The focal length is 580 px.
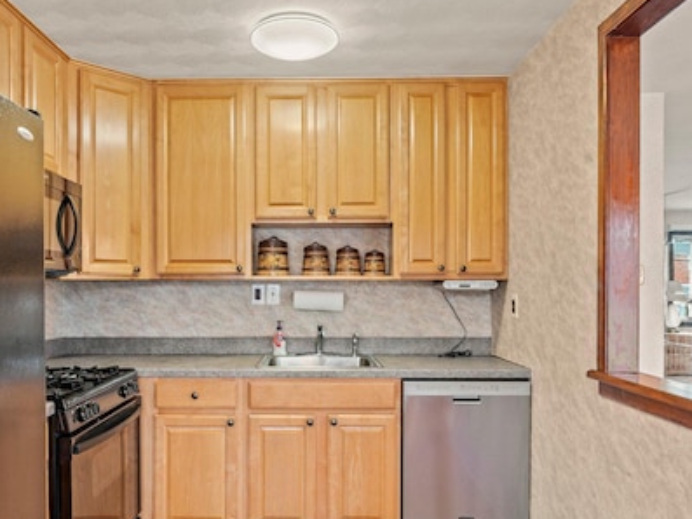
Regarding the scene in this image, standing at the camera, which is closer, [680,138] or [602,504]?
[602,504]

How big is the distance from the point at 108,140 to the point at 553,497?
266 centimetres

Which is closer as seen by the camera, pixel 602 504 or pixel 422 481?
pixel 602 504

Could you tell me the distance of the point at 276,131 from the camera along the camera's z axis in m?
3.05

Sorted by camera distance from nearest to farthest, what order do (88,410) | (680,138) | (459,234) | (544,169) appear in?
(88,410), (544,169), (459,234), (680,138)

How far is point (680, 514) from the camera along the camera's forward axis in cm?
160

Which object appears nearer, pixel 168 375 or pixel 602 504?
pixel 602 504

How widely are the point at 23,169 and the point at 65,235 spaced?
3.65 ft

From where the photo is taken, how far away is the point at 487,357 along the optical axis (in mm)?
3233

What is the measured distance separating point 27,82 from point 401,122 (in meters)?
1.76

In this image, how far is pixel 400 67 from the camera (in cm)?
294

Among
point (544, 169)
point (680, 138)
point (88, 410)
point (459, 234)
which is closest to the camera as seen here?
point (88, 410)

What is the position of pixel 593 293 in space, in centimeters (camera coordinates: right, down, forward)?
(88, 13, 214)

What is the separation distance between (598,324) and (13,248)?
184cm

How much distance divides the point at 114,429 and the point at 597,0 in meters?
2.42

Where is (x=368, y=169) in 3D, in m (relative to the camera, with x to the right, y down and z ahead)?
(0.11, -0.46, 3.07)

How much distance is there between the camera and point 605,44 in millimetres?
2107

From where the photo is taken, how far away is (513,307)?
301cm

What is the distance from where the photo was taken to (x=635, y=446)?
1831 millimetres

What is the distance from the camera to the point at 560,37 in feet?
8.15

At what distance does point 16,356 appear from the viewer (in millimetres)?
1264

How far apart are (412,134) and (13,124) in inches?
83.9

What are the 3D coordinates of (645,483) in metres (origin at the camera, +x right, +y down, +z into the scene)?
(0.90, 0.68, 1.76)
